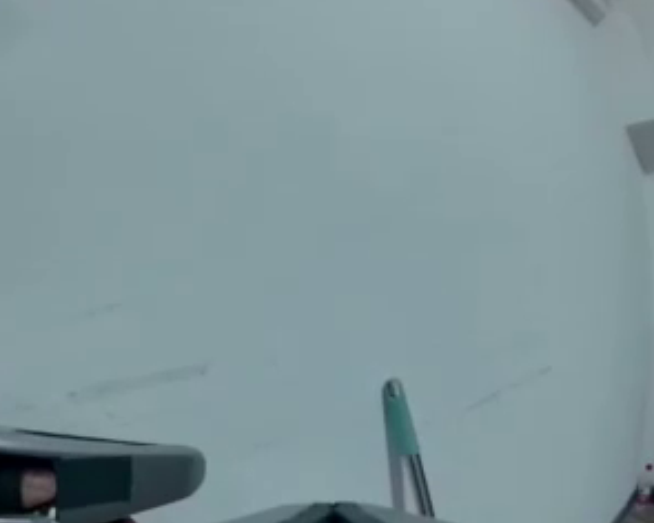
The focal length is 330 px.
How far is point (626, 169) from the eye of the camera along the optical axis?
963 millimetres

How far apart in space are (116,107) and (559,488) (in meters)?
1.095

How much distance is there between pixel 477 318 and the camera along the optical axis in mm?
494

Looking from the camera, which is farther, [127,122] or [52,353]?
[127,122]

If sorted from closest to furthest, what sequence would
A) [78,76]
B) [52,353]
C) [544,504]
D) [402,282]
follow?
1. [52,353]
2. [78,76]
3. [402,282]
4. [544,504]

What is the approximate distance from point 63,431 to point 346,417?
1.010ft

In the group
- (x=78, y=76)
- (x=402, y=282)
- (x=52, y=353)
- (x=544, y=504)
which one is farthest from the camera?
(x=544, y=504)

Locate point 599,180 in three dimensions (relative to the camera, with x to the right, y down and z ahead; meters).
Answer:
(0.770, -0.264, 0.808)

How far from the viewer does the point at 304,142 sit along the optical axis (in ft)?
1.297

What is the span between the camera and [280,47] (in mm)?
397

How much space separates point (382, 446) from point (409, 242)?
275 millimetres

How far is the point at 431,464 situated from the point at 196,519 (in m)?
0.332

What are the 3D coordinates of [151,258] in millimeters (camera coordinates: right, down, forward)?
(-168, -7, 306)

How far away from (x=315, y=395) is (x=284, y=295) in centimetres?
12.0

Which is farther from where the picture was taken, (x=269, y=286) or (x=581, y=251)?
(x=581, y=251)

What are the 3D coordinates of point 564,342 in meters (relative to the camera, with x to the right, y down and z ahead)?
(0.522, 0.159, 0.623)

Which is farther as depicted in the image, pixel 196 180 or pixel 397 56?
pixel 397 56

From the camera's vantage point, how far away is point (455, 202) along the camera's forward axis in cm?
49.8

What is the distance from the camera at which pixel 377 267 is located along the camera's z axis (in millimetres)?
418

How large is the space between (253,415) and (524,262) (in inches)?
21.01

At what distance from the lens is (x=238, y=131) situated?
36.1cm

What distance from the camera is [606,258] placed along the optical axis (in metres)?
0.779

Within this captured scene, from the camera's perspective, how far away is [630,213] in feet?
3.065
